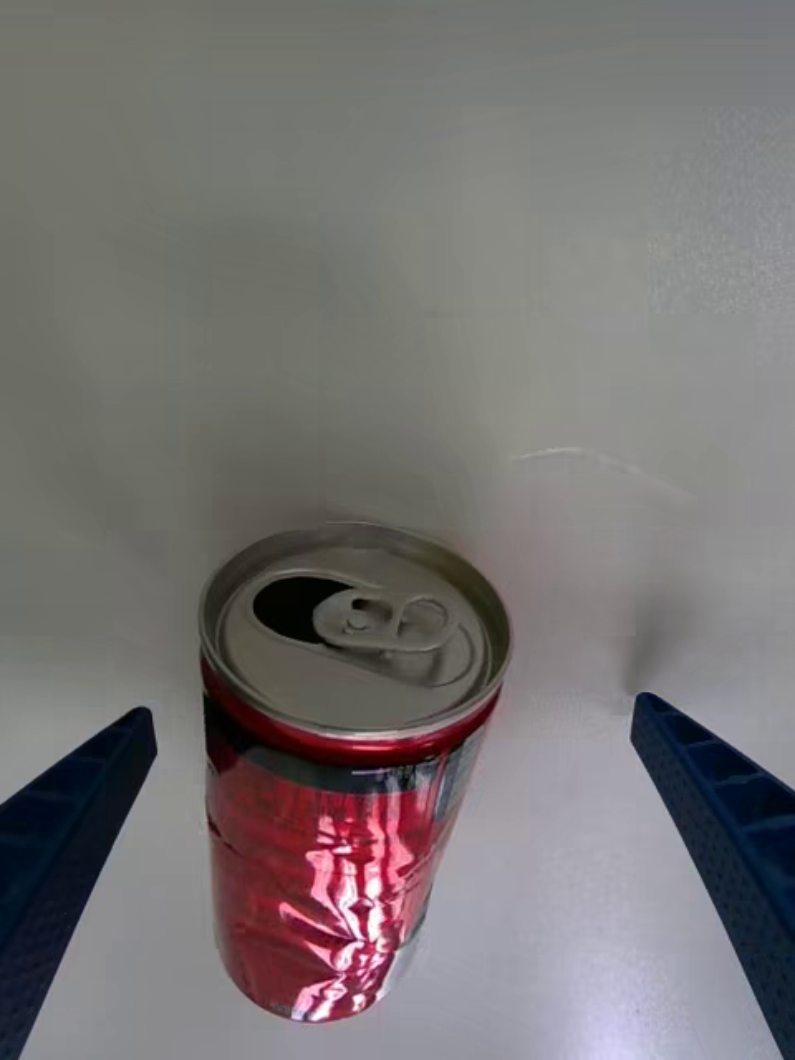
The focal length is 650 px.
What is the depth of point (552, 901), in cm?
19.2
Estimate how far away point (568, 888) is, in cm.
18.7
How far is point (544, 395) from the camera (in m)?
0.11
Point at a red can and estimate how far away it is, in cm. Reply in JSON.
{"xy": [340, 780], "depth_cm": 9.7}
